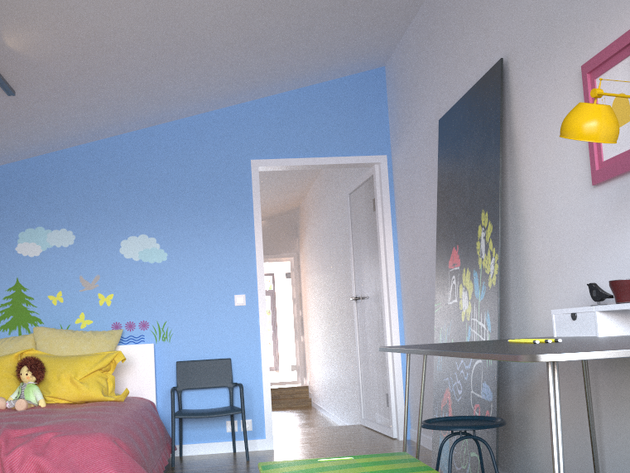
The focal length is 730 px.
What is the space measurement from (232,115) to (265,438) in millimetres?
2395

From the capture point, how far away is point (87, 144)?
535 cm

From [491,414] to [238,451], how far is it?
2.46 m

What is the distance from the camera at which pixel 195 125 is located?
547 centimetres

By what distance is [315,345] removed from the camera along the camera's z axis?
10.5m

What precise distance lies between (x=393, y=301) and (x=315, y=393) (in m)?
5.60

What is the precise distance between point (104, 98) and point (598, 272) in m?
3.19

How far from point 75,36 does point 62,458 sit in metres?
2.05

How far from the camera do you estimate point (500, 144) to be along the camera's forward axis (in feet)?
11.0

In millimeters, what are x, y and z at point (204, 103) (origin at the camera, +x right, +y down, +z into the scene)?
(-794, -952, 5298)

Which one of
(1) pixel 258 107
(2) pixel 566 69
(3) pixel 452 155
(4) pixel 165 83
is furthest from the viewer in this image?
(1) pixel 258 107

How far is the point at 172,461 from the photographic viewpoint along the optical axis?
4.68m

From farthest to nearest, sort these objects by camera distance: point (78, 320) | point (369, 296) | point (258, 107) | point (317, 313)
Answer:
point (317, 313)
point (369, 296)
point (258, 107)
point (78, 320)

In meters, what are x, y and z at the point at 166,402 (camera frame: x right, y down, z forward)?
(-1.06, 1.19, 5.17)

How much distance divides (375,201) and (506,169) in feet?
7.37

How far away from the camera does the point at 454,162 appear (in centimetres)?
399

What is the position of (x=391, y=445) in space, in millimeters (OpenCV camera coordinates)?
(536, 1471, 5134)

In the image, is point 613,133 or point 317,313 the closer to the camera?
point 613,133

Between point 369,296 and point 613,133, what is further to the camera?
point 369,296

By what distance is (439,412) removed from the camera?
3.99 meters

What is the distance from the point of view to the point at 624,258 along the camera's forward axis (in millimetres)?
2513

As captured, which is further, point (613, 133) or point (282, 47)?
point (282, 47)

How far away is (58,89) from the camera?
167 inches
